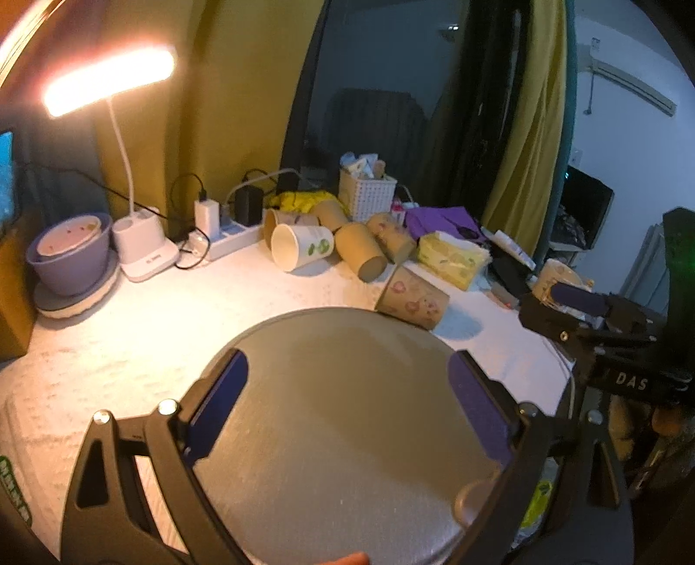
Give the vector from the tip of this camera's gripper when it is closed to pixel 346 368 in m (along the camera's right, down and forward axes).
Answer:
(0.000, 0.055, 0.140)

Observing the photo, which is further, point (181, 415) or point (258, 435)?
point (258, 435)

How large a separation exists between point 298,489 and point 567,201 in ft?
6.824

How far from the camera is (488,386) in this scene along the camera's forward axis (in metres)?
0.081

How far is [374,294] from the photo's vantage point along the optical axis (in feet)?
1.322

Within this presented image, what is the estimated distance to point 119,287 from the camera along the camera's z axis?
295mm

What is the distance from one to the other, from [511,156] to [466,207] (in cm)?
32.9

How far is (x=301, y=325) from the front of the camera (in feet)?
1.001

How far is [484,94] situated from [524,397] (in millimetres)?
1153

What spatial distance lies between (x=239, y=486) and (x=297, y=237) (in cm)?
32.3

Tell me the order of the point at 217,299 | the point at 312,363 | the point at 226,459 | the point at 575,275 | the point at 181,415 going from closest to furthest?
the point at 181,415 → the point at 226,459 → the point at 312,363 → the point at 217,299 → the point at 575,275

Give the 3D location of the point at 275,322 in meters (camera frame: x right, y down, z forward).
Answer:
(-0.083, 0.046, 0.301)

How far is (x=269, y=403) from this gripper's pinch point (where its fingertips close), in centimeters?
14.0

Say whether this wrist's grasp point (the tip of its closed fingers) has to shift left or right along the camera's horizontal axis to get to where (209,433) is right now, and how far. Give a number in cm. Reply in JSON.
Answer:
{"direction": "left", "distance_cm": 4.8}

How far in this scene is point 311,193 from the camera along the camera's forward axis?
0.525 meters

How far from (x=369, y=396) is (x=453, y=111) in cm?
112.9

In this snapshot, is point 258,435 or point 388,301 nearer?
point 258,435

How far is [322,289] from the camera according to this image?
15.40 inches

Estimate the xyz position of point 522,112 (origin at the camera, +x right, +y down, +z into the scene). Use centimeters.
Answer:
(71.3, -68.8, 73.4)

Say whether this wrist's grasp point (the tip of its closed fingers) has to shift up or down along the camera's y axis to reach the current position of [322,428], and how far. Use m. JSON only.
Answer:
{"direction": "down", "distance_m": 0.096}

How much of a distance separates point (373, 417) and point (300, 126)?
0.548 m

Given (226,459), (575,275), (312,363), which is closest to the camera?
(226,459)

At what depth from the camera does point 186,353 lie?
24.8 cm

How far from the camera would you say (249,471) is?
0.166 metres

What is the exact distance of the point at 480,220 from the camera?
106.8 centimetres

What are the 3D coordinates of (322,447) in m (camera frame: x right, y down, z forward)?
(-0.021, 0.143, 0.199)

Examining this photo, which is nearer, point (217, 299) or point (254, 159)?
point (217, 299)
